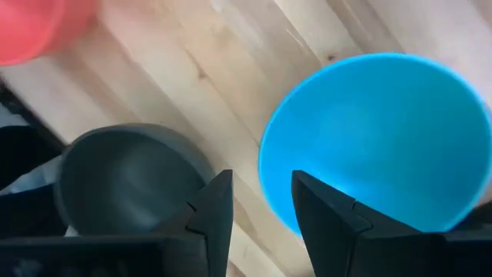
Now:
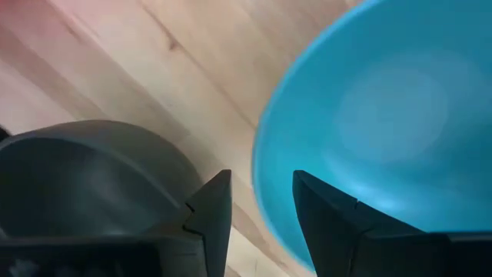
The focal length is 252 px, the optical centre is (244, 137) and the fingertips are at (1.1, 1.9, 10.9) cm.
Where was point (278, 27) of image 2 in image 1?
[274, 71]
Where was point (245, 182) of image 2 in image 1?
[244, 180]
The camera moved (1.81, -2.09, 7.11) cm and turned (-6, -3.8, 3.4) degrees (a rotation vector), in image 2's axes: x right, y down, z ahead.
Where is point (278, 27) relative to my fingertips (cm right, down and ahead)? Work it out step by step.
Match in image 1: (274, 71)
Lens distortion: small
Without the rotation = (274, 71) rotated by (6, 3.8, -3.4) degrees = (287, 39)
Shift in y = 39 - 27 = 12 px
Pixels from centre = 39 - 137 = -98 px
Depth = (focal length × move down - pixels from centre × move ahead) / shift = (252 × (-2.09) - (-98) × 7.11) / 12 = (-526.68 - (-696.78)) / 12 = 170.1 / 12 = 14.2 cm
Right of the camera = (x - centre x) × depth / focal length = (278 - 244) × 14.2 / 252 = 1.9 cm
Down from the camera = (y - centre y) × depth / focal length = (27 - 137) × 14.2 / 252 = -6.2 cm
Offset = (right, down, depth) - fingertips = (1.9, -6.2, 14.2) - (1.1, 1.9, 10.9) = (0.8, -8.1, 3.3) cm
Between the fingers? no
